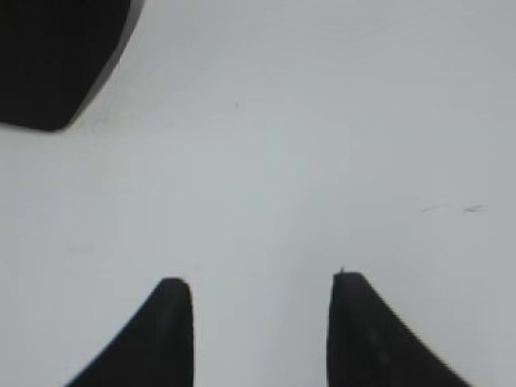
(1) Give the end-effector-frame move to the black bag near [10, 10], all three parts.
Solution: Left by 14.6 cm, up by 1.4 cm, forward by 29.9 cm.
